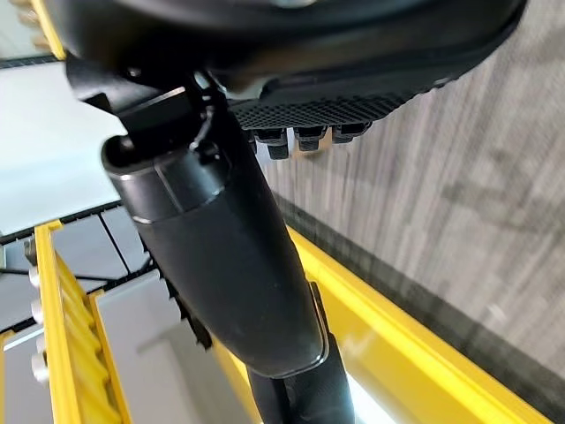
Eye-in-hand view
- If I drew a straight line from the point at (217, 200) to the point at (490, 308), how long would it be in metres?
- About 0.919 metres, straight-line.
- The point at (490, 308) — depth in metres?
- About 0.728 metres from the camera.
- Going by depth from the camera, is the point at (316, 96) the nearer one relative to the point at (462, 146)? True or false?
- True.
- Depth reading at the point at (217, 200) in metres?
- It's about 0.067 metres away.
